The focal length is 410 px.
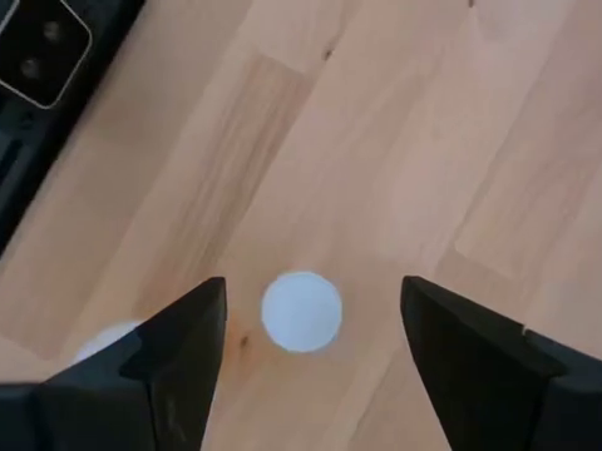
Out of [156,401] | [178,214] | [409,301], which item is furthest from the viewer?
[178,214]

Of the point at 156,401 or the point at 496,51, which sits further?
the point at 496,51

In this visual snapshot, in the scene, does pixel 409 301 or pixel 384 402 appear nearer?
pixel 409 301

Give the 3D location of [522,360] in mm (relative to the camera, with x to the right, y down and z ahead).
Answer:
(34, 21, 65)

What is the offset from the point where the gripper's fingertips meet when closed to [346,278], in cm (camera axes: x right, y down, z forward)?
(1.8, 0.7, 8.3)

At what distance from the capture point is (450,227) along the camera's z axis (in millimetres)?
198

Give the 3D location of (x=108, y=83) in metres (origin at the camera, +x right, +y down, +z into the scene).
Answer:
(-0.094, -0.070, 0.192)

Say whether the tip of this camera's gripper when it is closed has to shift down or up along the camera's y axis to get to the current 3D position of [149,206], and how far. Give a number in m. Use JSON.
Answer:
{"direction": "up", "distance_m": 0.027}

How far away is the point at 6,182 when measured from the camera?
181 mm

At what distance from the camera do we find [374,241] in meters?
0.195

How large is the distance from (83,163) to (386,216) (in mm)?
148

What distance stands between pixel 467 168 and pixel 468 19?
7.5 centimetres

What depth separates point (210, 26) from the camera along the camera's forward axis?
197mm

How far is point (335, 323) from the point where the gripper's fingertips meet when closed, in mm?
28

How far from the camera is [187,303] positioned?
85 mm

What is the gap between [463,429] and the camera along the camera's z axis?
0.263 ft

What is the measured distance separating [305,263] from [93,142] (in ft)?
0.386

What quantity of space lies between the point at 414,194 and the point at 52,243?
6.86 inches

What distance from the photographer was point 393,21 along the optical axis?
0.202 m

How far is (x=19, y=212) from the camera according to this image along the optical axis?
18.5cm

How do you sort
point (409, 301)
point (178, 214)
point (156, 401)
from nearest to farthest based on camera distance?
point (156, 401) < point (409, 301) < point (178, 214)

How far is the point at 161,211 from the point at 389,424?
0.478ft

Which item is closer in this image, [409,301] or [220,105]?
[409,301]

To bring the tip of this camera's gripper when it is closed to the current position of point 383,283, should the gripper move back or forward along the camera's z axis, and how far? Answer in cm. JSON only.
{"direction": "forward", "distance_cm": 8.4}

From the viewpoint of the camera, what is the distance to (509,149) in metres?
0.202

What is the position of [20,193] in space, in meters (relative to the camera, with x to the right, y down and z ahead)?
(-0.133, -0.015, 0.183)

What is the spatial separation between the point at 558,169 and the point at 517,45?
6.4 centimetres
